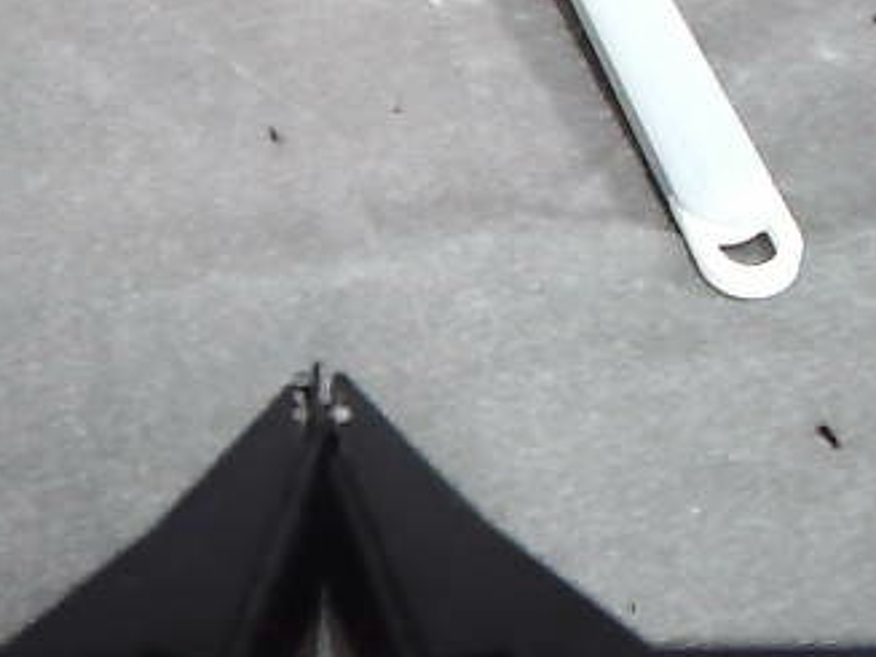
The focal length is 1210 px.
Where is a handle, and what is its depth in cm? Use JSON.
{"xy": [724, 202], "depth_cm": 23.6}
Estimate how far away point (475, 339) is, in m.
0.225
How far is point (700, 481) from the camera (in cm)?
20.4
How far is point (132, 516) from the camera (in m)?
0.201
